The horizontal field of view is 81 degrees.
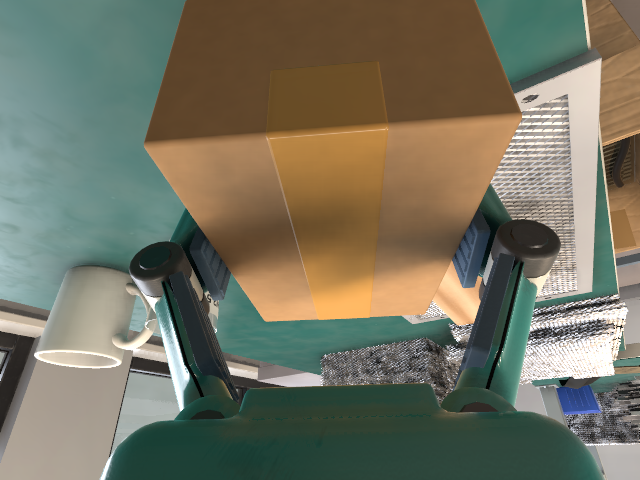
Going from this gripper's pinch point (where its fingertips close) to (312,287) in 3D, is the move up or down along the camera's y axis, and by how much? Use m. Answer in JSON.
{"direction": "down", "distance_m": 0.032}

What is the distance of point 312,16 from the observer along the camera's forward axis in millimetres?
89

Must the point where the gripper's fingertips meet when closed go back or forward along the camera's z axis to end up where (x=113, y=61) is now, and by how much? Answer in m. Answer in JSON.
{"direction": "forward", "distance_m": 0.068}

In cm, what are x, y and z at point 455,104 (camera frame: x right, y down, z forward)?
(2.5, -2.5, 7.0)

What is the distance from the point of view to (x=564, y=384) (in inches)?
38.16

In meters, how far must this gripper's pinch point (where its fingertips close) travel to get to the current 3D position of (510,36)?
0.14

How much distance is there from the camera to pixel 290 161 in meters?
0.08

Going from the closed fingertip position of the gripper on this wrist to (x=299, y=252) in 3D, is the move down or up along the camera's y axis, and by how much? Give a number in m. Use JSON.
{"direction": "down", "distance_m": 0.019}

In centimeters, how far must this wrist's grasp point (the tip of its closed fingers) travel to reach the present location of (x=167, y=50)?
13.7

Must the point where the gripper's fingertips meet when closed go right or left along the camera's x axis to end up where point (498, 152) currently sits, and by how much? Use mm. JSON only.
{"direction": "right", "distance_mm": 30}

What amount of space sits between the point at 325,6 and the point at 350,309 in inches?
4.24

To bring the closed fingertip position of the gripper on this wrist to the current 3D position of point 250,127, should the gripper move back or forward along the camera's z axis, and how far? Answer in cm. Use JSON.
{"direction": "back", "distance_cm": 6.4}

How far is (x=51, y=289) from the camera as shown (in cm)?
47.1

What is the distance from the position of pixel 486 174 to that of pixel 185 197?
68mm

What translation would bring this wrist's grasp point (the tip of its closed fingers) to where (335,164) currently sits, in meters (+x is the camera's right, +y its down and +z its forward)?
(-0.003, 0.000, -0.058)

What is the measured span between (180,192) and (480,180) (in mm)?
67

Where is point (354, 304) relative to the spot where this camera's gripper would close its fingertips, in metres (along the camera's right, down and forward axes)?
(0.008, 0.041, 0.015)

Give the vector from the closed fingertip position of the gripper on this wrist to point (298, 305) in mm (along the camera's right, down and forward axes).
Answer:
(-14, 42, 15)

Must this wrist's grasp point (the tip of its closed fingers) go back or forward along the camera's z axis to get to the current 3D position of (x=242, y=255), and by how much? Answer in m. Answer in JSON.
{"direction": "back", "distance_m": 0.023}

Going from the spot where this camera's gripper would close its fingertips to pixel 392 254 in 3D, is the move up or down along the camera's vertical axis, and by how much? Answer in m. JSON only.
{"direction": "down", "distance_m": 0.020}
